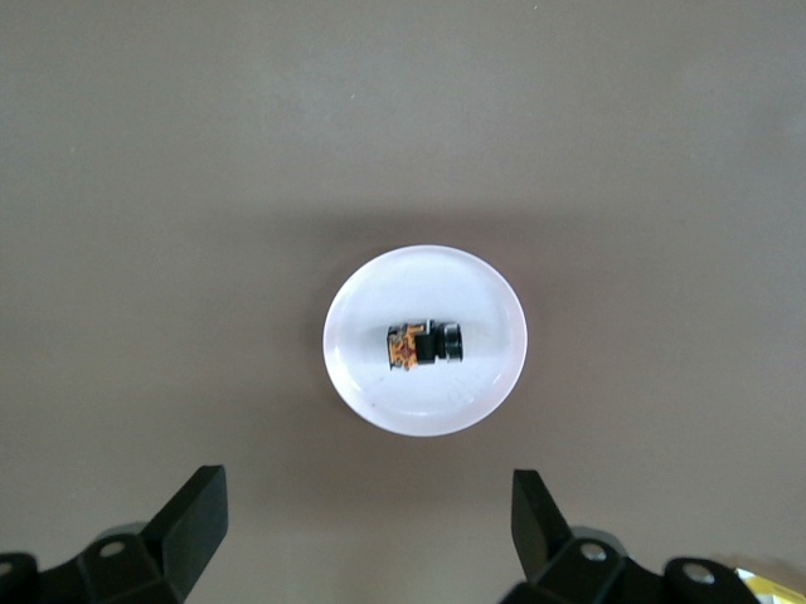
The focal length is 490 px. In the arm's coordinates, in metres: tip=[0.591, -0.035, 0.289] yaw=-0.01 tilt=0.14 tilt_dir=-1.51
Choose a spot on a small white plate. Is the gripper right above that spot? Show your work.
Small white plate: at (418, 282)
Spot straight below the gripper: (387, 288)
Error right in the image ≈ 0.028 m
Error up in the image ≈ 0.005 m
Image right, in the arm's axes = (cos(yaw), sin(yaw)) = (cos(-0.01), sin(-0.01)) = (1.000, -0.010)
Image up, in the arm's axes = (-sin(yaw), cos(yaw)) = (0.010, 1.000)
Move = error right · image right + error up · image up = 0.028 · (1.000, -0.010) + 0.005 · (0.010, 1.000) = (0.028, 0.005) m
New position = tip + move = (0.591, -0.035) + (0.028, 0.005) = (0.619, -0.030) m
Distance to move = √(0.028² + 0.005²) = 0.028 m
Lined up (within 0.02 m)? 0.028 ≥ 0.02, so no
